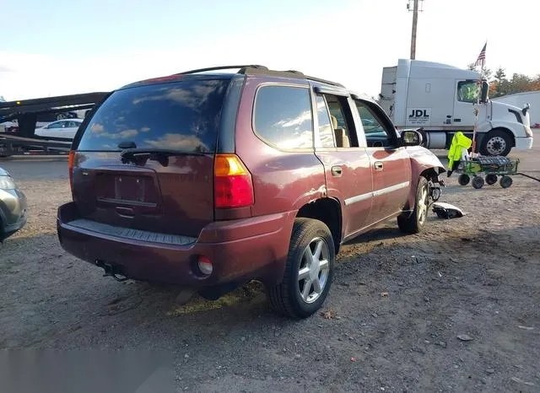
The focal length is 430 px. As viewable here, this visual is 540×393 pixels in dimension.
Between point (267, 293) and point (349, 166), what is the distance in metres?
1.41

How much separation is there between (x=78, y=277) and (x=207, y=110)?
105 inches

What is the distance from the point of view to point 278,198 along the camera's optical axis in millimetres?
3008

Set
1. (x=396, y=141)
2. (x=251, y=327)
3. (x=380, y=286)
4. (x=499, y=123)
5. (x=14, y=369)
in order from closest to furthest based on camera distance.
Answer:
1. (x=14, y=369)
2. (x=251, y=327)
3. (x=380, y=286)
4. (x=396, y=141)
5. (x=499, y=123)

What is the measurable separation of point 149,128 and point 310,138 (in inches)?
51.1

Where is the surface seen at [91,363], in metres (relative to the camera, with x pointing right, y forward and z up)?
(-1.22, 2.90, -1.14)

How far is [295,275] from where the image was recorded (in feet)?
10.6

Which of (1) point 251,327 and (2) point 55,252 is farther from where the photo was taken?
(2) point 55,252

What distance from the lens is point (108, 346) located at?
310 centimetres

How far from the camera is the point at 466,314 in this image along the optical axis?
139 inches

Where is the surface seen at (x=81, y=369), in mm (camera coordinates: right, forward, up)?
(-1263, 2850, -1161)

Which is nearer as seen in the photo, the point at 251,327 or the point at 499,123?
the point at 251,327

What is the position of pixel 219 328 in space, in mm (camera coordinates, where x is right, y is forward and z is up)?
(-395, 3350, -1039)

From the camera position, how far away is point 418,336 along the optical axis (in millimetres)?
3188

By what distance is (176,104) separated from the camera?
2986 mm

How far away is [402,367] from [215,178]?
5.69ft

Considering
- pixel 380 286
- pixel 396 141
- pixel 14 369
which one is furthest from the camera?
pixel 396 141

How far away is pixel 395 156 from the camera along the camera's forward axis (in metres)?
4.94

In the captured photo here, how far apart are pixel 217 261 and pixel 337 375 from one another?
1059 mm

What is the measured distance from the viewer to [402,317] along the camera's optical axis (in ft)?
11.5

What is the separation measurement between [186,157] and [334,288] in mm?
2122

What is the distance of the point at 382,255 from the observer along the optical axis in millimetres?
5016
